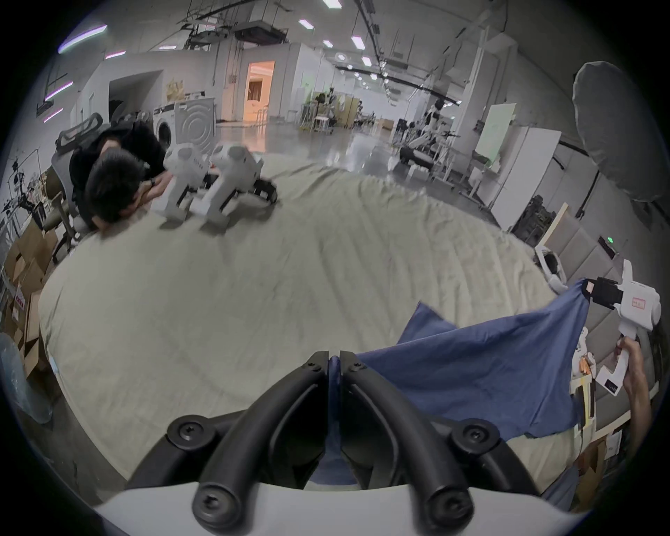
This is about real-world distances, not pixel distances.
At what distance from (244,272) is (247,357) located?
15.2 cm

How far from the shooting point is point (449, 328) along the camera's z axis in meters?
0.32

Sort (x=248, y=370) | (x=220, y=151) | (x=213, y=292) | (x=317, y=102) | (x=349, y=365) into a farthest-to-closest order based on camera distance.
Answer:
(x=317, y=102) > (x=220, y=151) > (x=213, y=292) > (x=248, y=370) > (x=349, y=365)

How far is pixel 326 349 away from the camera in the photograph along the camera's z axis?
0.26 metres

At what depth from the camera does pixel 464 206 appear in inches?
102.85

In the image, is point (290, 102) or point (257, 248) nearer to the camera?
point (257, 248)

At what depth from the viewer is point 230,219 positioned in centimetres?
42.2

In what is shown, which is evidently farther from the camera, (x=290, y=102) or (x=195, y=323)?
(x=290, y=102)

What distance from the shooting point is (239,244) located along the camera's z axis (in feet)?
1.22

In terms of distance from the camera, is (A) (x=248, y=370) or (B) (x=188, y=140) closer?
(A) (x=248, y=370)

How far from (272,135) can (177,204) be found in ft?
14.42

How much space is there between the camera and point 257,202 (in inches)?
19.47

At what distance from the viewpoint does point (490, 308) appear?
0.38 metres

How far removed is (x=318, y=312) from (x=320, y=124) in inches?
221.20

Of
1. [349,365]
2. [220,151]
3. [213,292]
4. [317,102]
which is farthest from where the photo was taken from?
[317,102]

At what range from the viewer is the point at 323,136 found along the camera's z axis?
419.3cm

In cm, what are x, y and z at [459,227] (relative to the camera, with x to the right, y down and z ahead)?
(48.0, -16.1, 65.8)

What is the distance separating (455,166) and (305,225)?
5288mm

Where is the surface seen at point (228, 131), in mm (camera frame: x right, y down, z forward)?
(-2751, -3580, 3834)

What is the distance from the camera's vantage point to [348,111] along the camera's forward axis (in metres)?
5.02

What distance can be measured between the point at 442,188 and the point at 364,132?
3.85 metres

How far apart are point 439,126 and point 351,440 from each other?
4287 millimetres

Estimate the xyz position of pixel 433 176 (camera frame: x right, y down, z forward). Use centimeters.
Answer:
(184.5, -172.3, 313.0)
